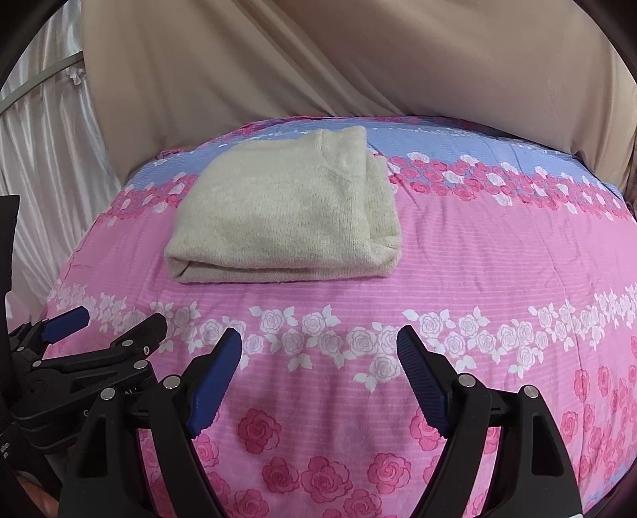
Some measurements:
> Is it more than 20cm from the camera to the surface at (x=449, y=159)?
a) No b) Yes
b
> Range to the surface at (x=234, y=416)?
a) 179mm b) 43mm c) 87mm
a
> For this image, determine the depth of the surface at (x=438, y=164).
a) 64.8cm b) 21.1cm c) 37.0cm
c
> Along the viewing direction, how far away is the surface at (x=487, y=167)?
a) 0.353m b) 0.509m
a
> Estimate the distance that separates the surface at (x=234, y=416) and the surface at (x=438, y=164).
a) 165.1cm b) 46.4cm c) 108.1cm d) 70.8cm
b
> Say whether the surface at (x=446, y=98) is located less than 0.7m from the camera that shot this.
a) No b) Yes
b
